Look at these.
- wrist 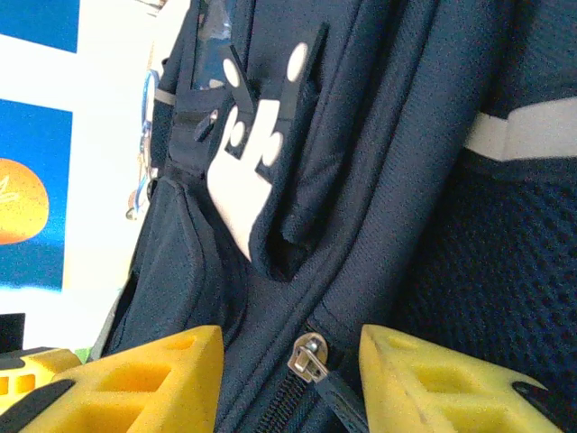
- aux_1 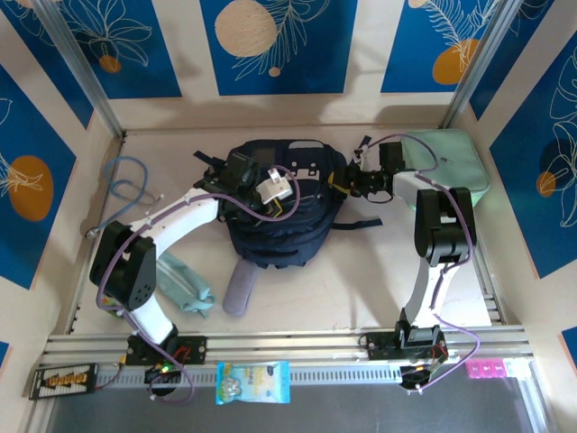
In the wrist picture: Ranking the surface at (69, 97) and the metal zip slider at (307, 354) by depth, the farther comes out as the surface at (69, 97).
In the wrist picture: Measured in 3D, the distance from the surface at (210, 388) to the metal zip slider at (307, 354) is four centimetres.
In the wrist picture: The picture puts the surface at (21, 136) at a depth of sixty-five centimetres.
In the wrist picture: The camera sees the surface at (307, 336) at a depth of twelve centimetres.
